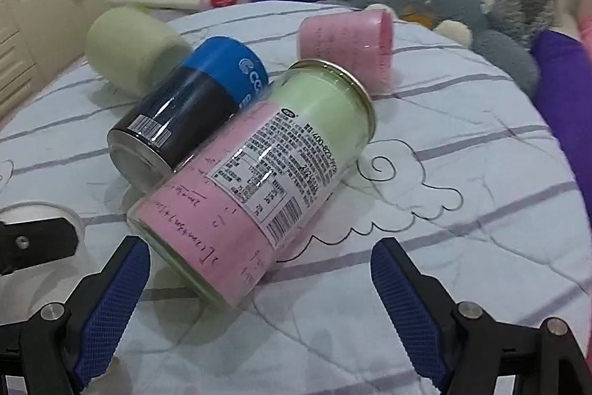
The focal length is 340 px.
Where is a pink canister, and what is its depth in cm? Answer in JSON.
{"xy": [235, 207], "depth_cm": 13.6}
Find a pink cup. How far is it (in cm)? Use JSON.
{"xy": [355, 41], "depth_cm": 23.2}
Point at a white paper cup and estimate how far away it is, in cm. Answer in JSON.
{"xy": [19, 295], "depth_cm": 12.1}
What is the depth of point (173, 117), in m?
0.191
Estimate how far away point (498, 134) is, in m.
0.207
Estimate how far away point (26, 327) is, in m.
0.063
